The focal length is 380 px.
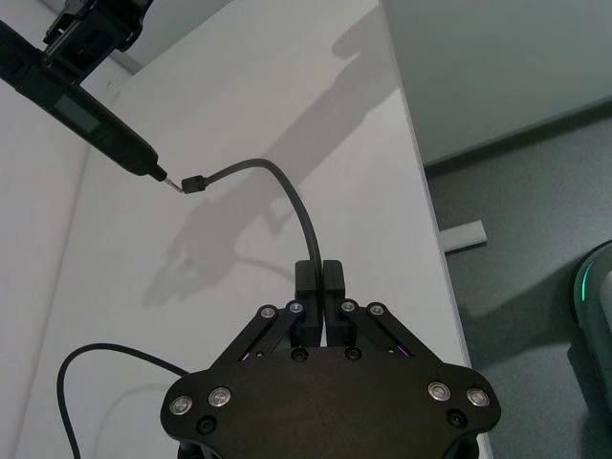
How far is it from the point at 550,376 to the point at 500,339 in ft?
0.404

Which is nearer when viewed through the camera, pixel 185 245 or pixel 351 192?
pixel 351 192

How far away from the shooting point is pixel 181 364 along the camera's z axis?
1.176 feet

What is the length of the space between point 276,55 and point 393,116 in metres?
0.232

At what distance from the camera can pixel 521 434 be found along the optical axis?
2.685 feet

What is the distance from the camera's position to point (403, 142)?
12.64 inches

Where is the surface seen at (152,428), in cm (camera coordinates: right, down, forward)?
(-13.9, 18.0, 33.9)

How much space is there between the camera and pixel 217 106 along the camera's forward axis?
0.529 metres

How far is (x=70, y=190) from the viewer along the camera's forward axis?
0.663 metres

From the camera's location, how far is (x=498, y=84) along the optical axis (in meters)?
0.944

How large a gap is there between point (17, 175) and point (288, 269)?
519 mm

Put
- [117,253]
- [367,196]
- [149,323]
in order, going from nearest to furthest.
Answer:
1. [367,196]
2. [149,323]
3. [117,253]

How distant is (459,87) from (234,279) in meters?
0.846

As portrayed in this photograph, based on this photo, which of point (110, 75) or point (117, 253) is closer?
point (117, 253)

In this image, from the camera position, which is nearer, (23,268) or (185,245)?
(185,245)

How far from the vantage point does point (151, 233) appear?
1.606 feet

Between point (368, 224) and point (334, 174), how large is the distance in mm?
68

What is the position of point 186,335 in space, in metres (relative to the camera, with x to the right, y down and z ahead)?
(-0.118, 0.104, 0.374)

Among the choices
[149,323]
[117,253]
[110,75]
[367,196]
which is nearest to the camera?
[367,196]

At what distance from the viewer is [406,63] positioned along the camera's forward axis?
88.9cm

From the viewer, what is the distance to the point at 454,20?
800 millimetres

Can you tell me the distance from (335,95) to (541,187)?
2.923 ft

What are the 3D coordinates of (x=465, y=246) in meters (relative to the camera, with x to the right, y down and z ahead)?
(0.454, 0.043, 1.064)
